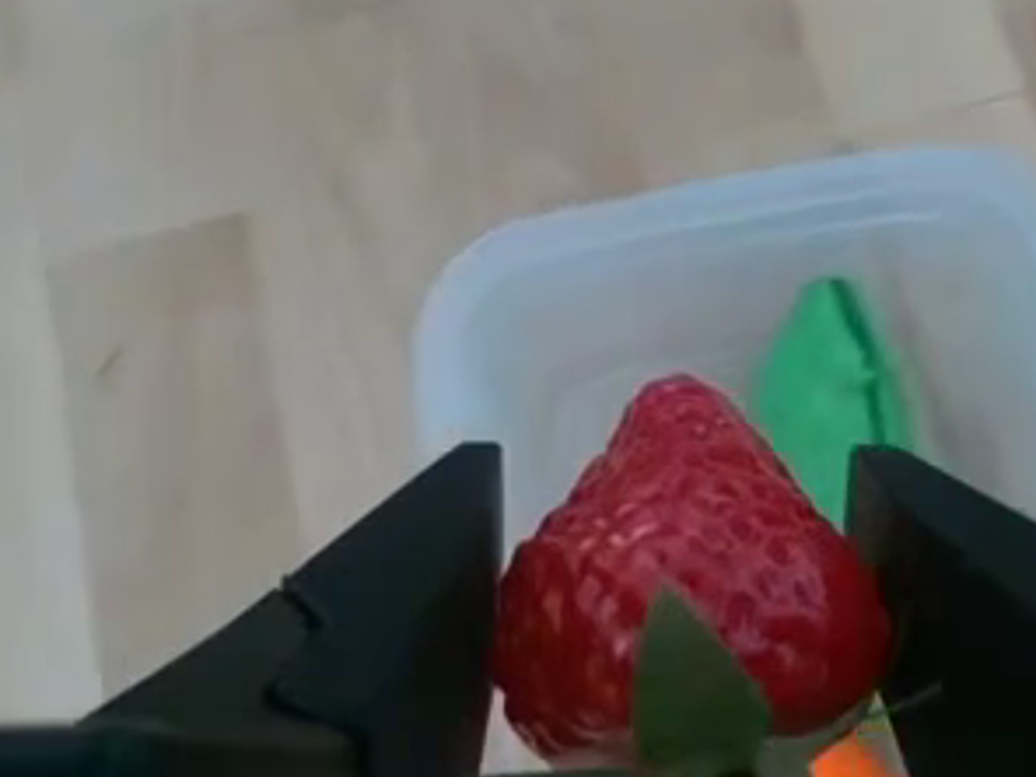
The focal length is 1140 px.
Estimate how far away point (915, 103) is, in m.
0.271
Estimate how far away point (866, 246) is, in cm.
22.8
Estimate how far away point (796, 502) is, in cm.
9.6
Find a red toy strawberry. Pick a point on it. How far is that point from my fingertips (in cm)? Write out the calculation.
Where the fingertips would meet: pixel (691, 506), depth ≈ 11.0 cm
Red toy strawberry: pixel (691, 645), depth ≈ 8.3 cm
Ahead = object depth - fingertip depth = 8.3 - 11.0 = -2.7 cm
Right of the fingertips ≈ -0.2 cm
Down from the fingertips ≈ 0.6 cm
Straight-line distance = √(ahead² + right² + down²) = √((-2.7)² + (-0.2)² + 0.6²) = 2.8 cm
